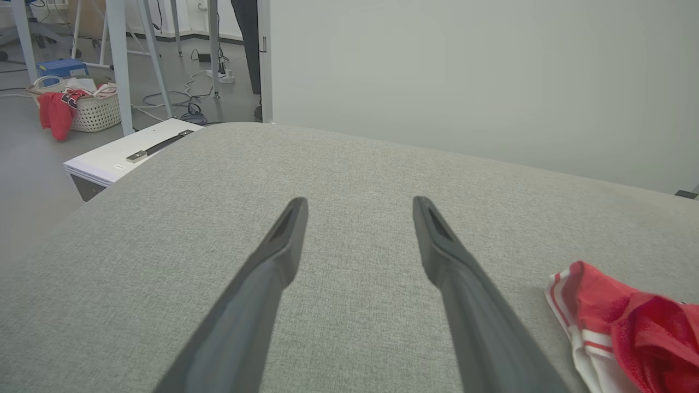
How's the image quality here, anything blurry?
The lighting is even and the scene is fairly clear, though the gripper fingers look a bit soft.

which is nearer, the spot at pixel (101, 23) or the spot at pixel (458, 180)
spot at pixel (458, 180)

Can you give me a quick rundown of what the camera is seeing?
A gripper is over a grey fabric-like surface, with crumpled red and white cloth at the lower right. A plain pale panel stands behind the surface. At the upper left there's a floor area with table legs, cables and a light-coloured basket with red cloth hanging out of it.

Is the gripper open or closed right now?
Open, nothing between the fingers

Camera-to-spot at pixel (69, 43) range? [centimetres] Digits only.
176.9

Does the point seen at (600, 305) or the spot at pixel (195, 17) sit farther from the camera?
spot at pixel (195, 17)

